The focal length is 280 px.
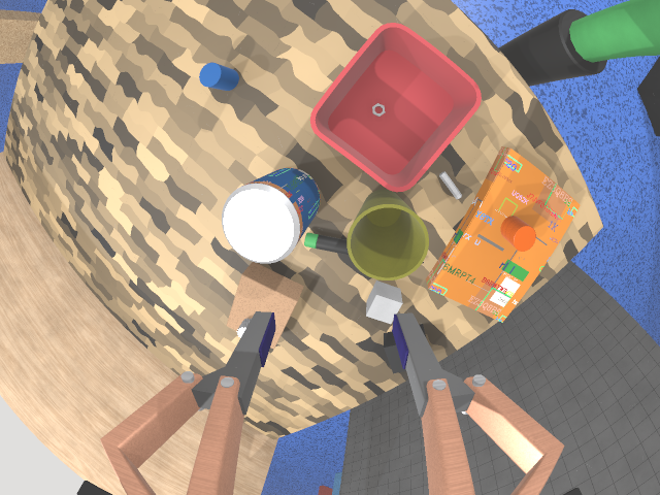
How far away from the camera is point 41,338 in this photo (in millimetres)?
324

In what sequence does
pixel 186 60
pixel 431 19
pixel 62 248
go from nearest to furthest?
pixel 431 19 < pixel 186 60 < pixel 62 248

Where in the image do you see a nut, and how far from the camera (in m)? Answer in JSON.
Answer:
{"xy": [380, 105], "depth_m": 0.271}

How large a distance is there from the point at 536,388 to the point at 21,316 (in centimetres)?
106.2

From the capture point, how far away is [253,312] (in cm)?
36.6

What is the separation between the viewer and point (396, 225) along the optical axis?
31.7 centimetres

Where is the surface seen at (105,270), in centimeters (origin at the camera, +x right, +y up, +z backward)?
(-45.2, -4.7, -44.4)

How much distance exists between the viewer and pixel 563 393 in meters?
0.365

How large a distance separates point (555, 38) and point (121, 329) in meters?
0.909

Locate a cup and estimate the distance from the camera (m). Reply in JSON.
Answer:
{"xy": [387, 237], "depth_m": 0.304}

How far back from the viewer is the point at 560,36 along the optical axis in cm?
18.7

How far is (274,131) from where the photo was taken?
307 millimetres

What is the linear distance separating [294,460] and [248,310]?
2233mm

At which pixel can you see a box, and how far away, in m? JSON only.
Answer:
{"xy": [264, 297], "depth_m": 0.352}

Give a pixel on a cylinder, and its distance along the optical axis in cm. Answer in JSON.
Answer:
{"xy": [518, 233], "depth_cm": 25.2}

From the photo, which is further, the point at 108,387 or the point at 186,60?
the point at 108,387

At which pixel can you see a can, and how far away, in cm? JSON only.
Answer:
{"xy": [270, 215], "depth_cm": 23.0}

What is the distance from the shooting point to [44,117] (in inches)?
12.95

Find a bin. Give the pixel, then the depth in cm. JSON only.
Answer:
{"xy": [406, 100], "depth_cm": 27.1}

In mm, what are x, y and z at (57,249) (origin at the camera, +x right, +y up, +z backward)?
(-654, -4, -454)

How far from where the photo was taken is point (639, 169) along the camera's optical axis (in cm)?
68.7

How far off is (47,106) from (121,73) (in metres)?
0.266

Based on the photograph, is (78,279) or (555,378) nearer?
(555,378)
